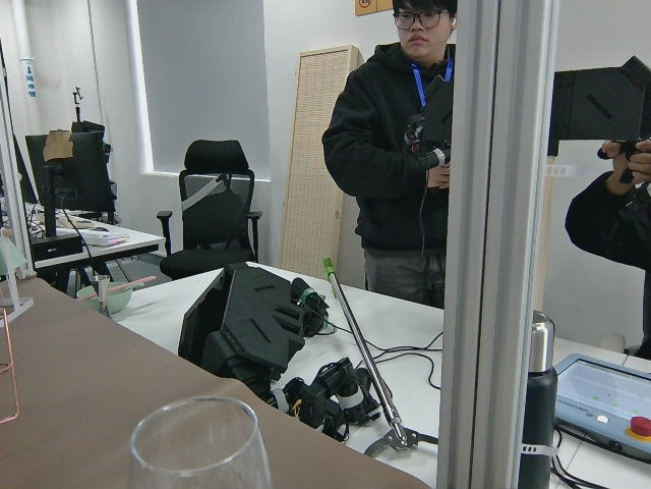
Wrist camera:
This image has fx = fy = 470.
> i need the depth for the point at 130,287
Around 1.258 metres.
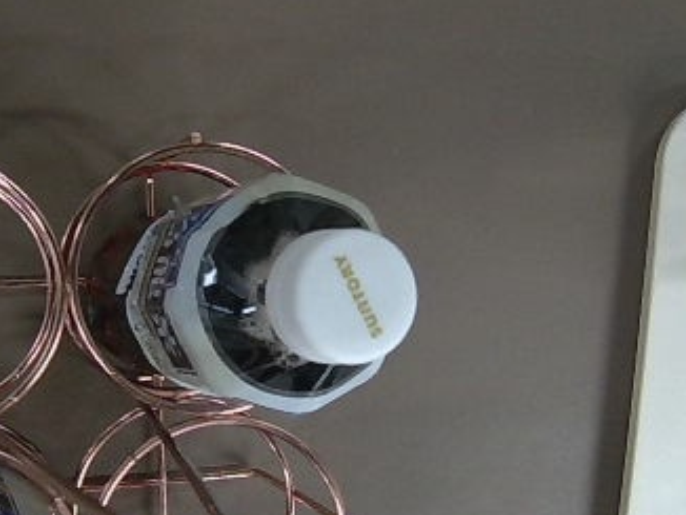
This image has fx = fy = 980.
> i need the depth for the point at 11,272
Around 0.392 metres.
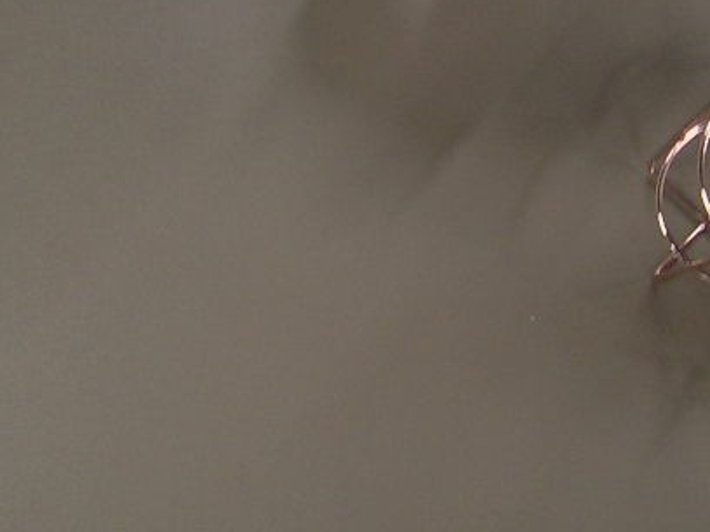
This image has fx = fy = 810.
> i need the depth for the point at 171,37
Around 0.484 metres.
